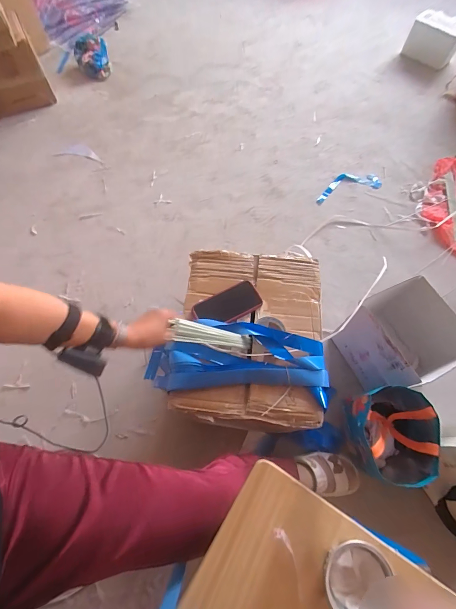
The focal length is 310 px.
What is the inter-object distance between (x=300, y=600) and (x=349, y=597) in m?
0.060

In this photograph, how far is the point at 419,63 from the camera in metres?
1.827

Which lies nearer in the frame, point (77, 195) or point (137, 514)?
point (137, 514)

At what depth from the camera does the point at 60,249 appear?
4.055 ft

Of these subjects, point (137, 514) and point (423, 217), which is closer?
point (137, 514)

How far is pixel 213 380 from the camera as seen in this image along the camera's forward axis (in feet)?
2.251

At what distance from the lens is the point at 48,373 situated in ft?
3.393

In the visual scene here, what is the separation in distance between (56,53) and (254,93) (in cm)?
116.1

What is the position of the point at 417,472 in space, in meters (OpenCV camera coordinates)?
(0.503, 0.445, 0.814)

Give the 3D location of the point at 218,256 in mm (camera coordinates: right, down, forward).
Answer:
(-27, -130, 838)

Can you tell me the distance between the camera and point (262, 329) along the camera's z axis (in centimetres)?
72.0

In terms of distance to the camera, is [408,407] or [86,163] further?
[86,163]

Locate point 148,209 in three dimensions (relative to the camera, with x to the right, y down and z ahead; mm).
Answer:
(-346, -415, 1343)

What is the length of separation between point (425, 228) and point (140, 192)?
1259 millimetres

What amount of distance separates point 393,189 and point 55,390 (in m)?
1.612

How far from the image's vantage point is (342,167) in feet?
4.780

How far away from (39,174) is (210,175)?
31.13 inches

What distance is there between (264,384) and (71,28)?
2614mm

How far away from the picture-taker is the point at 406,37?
6.013 ft

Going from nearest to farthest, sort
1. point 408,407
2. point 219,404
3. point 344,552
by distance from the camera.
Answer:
1. point 344,552
2. point 219,404
3. point 408,407

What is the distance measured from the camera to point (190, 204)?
1379 millimetres

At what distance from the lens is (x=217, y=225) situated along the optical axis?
1324mm

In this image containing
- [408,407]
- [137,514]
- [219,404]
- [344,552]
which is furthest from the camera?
[408,407]
